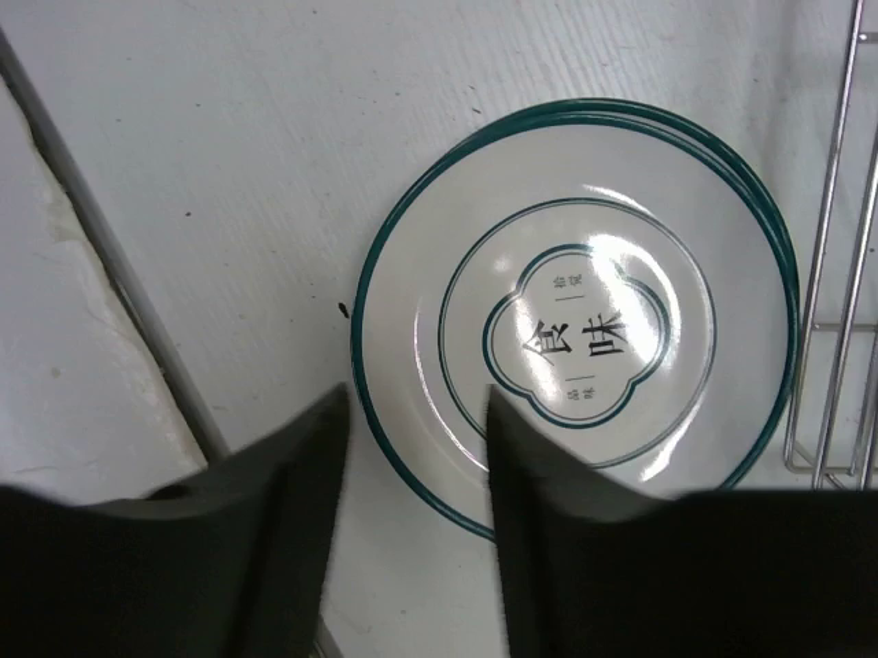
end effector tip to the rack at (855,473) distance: 24 centimetres
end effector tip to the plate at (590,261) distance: 12 centimetres
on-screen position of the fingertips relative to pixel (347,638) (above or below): above
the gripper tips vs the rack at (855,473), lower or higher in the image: higher
